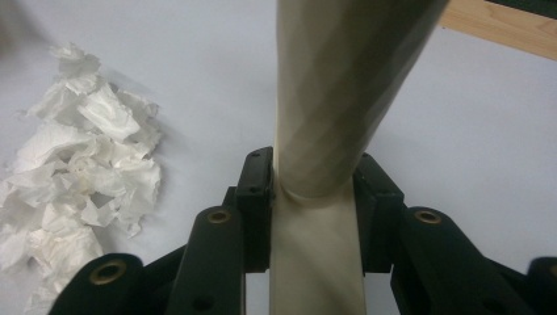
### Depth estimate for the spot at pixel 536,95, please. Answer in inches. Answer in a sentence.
The spot at pixel 536,95 is at a depth of 9 inches.

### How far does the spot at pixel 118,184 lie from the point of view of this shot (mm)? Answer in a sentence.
From the viewpoint of this photo, the spot at pixel 118,184 is 172 millimeters away.

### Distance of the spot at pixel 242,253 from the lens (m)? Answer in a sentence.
Relative to the camera, the spot at pixel 242,253 sits at a depth of 0.06 meters.

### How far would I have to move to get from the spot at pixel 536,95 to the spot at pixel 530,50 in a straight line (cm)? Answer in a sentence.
A straight line from the spot at pixel 536,95 to the spot at pixel 530,50 would be 9 centimeters long.

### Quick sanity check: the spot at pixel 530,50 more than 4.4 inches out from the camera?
Yes.

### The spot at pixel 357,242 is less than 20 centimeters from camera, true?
Yes.

